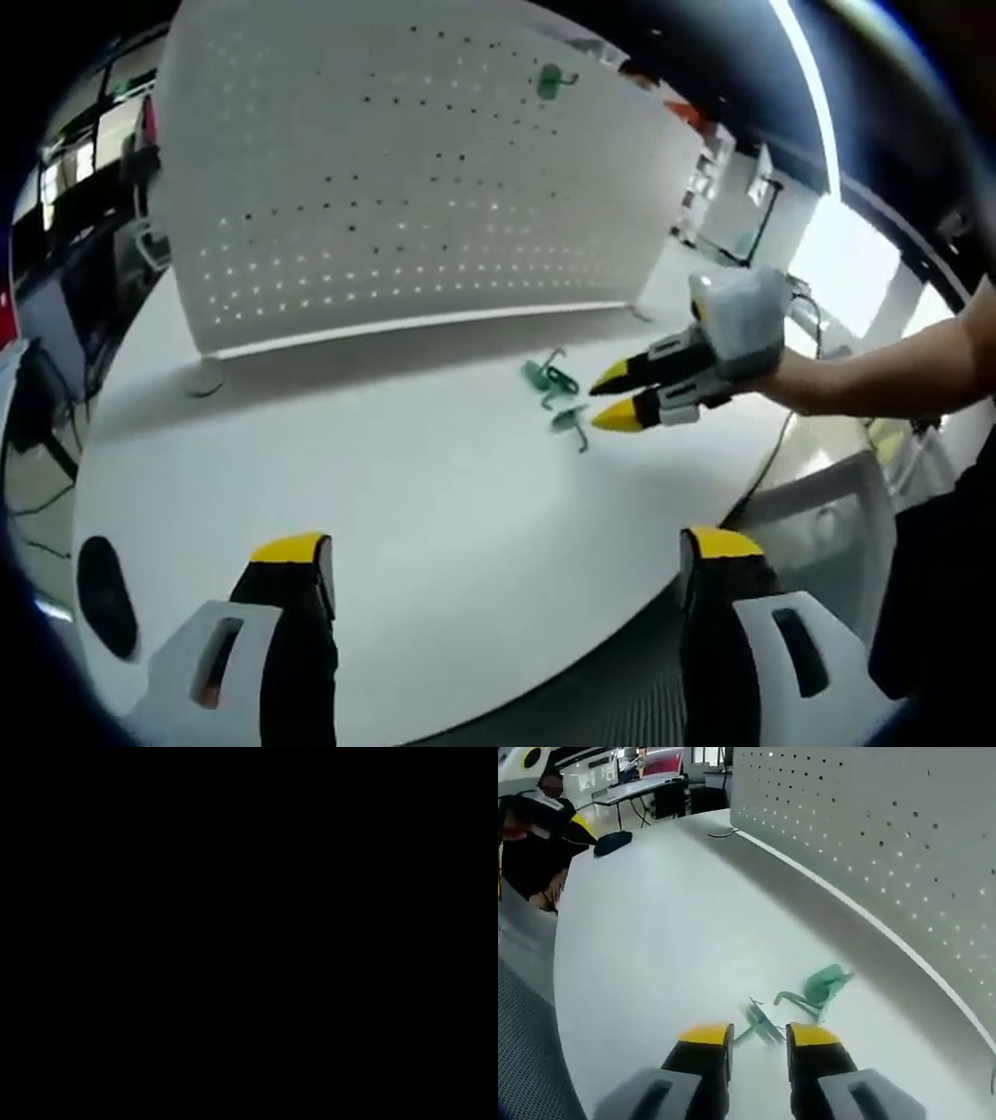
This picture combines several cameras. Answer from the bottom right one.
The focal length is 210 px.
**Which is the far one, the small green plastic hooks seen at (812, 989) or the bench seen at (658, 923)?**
My answer is the bench.

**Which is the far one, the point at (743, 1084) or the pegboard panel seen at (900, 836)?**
My answer is the pegboard panel seen at (900, 836).

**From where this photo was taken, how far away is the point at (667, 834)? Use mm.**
Its depth is about 405 mm.

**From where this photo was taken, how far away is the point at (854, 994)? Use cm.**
The point at (854, 994) sits about 16.8 cm away.

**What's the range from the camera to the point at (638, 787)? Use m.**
Around 0.459 m.

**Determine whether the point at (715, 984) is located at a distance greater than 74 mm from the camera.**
Yes

